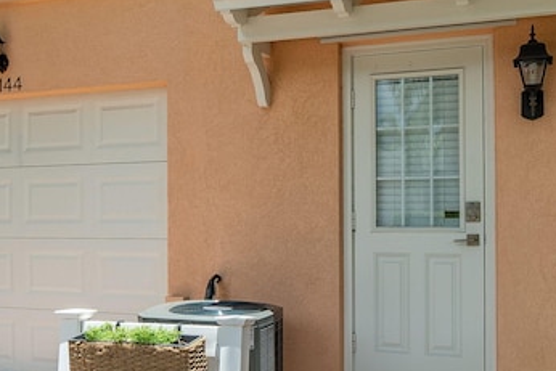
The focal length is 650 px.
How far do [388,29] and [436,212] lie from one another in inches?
47.3

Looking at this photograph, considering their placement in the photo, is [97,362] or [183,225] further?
[183,225]

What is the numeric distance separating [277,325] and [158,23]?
2396 millimetres

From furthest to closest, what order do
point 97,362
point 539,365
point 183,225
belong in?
1. point 183,225
2. point 539,365
3. point 97,362

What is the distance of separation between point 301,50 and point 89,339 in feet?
7.57

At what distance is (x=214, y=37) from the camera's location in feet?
15.0

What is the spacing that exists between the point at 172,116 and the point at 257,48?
87cm

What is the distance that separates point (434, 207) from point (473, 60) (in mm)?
970

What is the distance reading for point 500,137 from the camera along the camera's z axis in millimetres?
3964

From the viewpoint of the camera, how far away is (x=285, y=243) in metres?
4.36

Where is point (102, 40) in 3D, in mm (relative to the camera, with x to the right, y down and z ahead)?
(-1333, -1092, 4914)

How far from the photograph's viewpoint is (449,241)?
4128mm

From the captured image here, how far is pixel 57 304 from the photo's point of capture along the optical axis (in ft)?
16.9

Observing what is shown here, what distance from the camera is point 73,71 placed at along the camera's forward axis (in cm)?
499

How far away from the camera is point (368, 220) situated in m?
4.29

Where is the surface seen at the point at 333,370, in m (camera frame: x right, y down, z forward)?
(0.36, 1.22, 4.20)

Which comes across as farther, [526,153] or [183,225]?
[183,225]

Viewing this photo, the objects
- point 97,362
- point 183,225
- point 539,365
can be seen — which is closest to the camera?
point 97,362

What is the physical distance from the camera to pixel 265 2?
3783mm

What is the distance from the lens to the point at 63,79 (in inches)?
198

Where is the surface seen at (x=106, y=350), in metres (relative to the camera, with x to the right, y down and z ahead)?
(-0.85, 0.82, 3.16)

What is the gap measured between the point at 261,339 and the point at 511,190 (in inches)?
69.4
